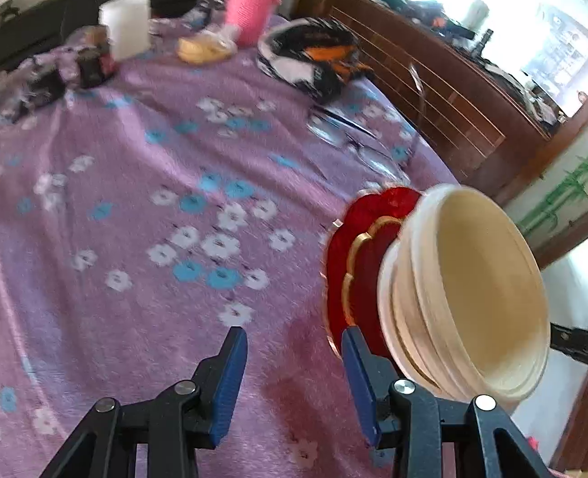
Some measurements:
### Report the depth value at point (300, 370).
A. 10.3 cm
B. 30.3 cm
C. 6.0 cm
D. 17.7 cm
D

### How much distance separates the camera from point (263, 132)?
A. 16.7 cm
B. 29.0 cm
B

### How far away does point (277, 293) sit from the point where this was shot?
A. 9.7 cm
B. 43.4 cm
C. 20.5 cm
C

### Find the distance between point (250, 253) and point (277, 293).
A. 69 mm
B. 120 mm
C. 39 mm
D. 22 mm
C

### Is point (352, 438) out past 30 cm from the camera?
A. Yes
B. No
B

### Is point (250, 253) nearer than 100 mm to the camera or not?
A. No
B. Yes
A

